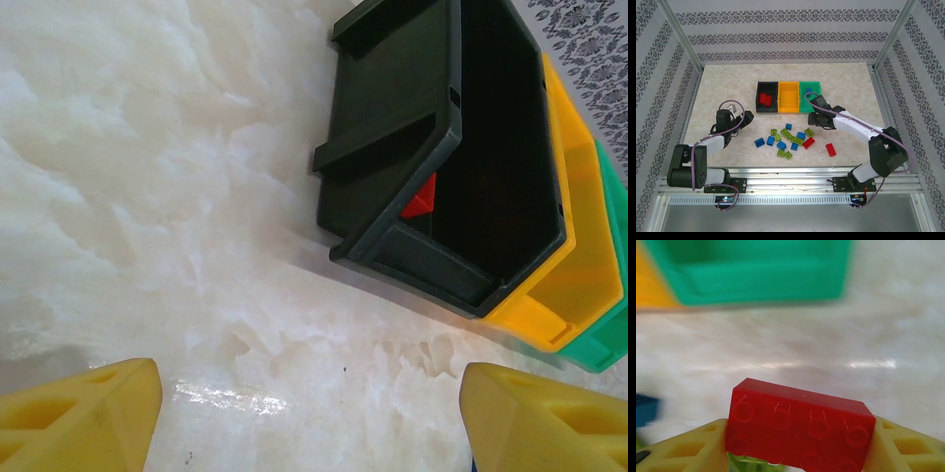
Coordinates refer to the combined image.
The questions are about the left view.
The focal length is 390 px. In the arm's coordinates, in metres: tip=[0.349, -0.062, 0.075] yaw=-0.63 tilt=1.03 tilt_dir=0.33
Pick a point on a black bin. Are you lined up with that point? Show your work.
Black bin: at (392, 99)
Where the gripper would land, going straight down: (190, 375)
Gap right in the picture ≈ 0.057 m
Gap up in the picture ≈ 0.118 m
Picture right, in the arm's axes = (cos(yaw), sin(yaw)) = (cos(-0.63), sin(-0.63)) = (0.808, -0.589)
Picture up, in the arm's axes = (-sin(yaw), cos(yaw)) = (0.589, 0.808)
Move = gap right * picture right + gap up * picture up = 0.057 * (0.808, -0.589) + 0.118 * (0.589, 0.808) = (0.116, 0.062) m
Goal = tip + move = (0.349, -0.062) + (0.116, 0.062) = (0.465, 0.000) m
Distance to move = sqrt(0.116^2 + 0.062^2) = 0.132 m
Lined up (within 0.02 m)? 0.132 >= 0.02, so no
